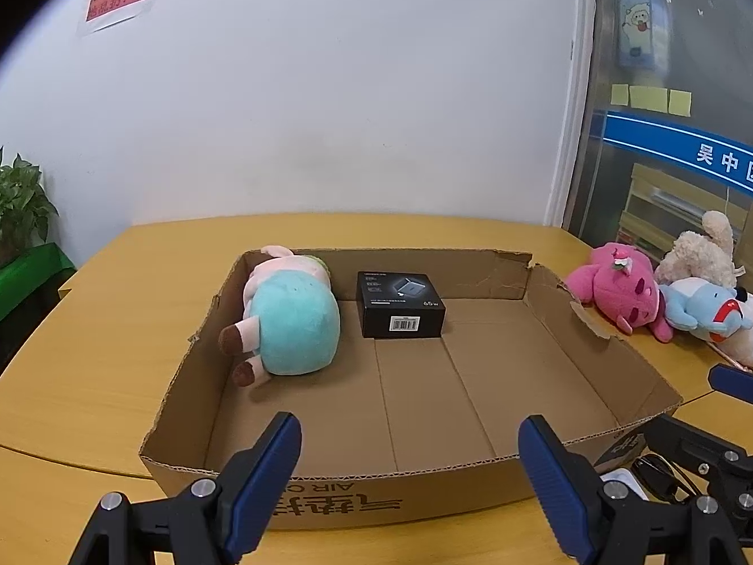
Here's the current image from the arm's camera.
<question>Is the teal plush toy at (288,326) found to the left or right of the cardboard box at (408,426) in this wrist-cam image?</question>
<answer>Left.</answer>
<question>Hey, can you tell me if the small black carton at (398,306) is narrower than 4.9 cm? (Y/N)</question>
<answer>N.</answer>
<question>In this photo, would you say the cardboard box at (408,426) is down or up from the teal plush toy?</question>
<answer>Down.</answer>
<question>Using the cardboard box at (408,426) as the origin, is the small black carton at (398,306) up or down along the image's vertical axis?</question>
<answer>Up.</answer>
